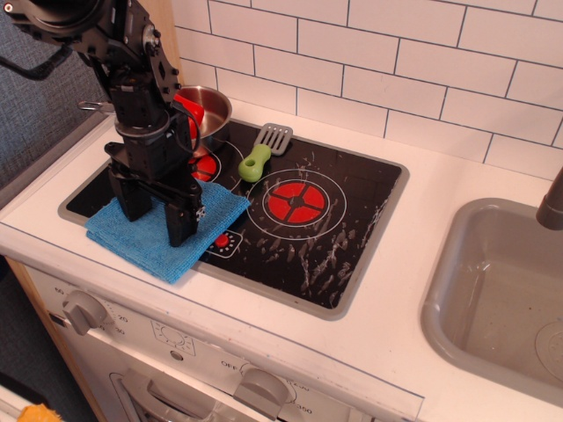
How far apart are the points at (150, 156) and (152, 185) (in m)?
0.047
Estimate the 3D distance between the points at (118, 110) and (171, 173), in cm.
6.7
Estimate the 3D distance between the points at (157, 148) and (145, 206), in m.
0.098
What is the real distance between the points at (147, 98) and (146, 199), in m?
0.132
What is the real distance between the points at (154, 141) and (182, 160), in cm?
4.0
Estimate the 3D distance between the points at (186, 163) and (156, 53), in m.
0.104
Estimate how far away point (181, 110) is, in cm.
40.5
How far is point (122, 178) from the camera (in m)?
0.442
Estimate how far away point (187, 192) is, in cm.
40.3
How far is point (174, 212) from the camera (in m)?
0.414
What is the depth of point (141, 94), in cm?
36.3
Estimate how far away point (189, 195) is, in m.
0.402
